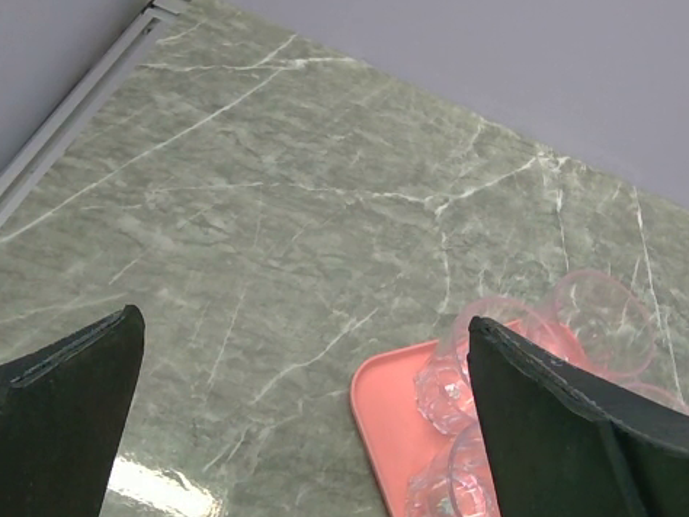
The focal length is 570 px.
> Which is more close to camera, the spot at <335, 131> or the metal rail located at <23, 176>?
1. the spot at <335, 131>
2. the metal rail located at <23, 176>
2.
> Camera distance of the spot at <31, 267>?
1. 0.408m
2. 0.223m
1.
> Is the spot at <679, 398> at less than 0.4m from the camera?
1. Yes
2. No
2.
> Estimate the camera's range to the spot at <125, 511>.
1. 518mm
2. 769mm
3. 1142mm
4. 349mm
4.
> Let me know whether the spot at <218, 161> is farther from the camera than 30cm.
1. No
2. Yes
2.
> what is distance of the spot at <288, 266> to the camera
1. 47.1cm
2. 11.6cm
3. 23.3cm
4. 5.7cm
1.
